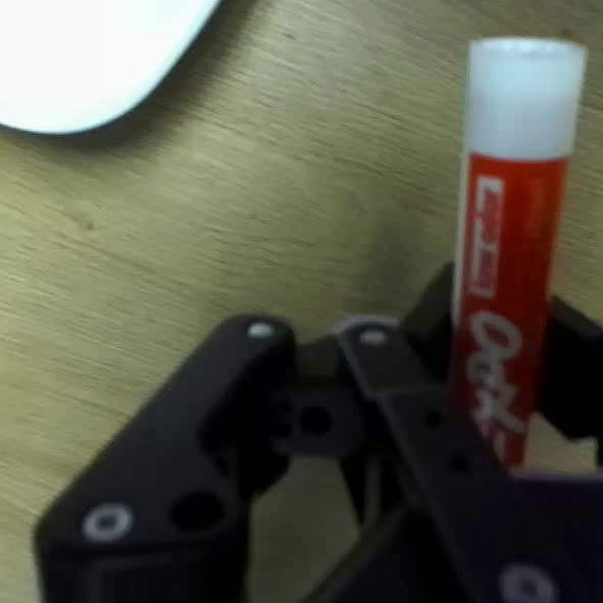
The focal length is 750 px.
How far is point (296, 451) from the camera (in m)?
0.10
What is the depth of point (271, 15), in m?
0.29
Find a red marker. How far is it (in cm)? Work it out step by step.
Pixel: (524, 70)
Opposite edges: (458, 247), (552, 254)
Size in the image = √((552 - 458)² + (254 - 247)²) = 94 px
Real size ≈ 1.6 cm
Distance = focal length × real size / size in the image = 750 × 1.6 / 94 = 12.8 cm
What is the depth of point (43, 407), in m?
0.33
